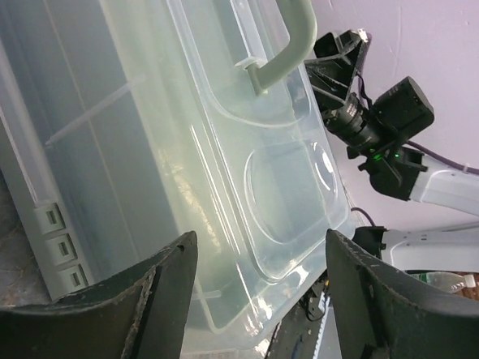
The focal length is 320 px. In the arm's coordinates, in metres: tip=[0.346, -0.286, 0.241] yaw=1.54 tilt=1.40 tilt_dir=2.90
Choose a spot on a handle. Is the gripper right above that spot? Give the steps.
Handle: pixel (296, 12)
Where the gripper would land: (211, 249)
Error right in the image ≈ 0.000 m
Error up in the image ≈ 0.134 m
Image right, in the arm's axes = (cos(yaw), sin(yaw)) = (cos(1.54), sin(1.54)) = (0.031, 1.000)
Image up, in the arm's axes = (-sin(yaw), cos(yaw)) = (-1.000, 0.031)
Move = error right × image right + error up × image up = 0.000 × (0.031, 1.000) + 0.134 × (-1.000, 0.031) = (-0.134, 0.004) m
Goal = tip + move = (0.346, -0.286) + (-0.134, 0.004) = (0.212, -0.282) m
Length of the move = √((-0.134)² + 0.004²) = 0.134 m
Lined up (within 0.02 m)? 0.134 ≥ 0.02, so no
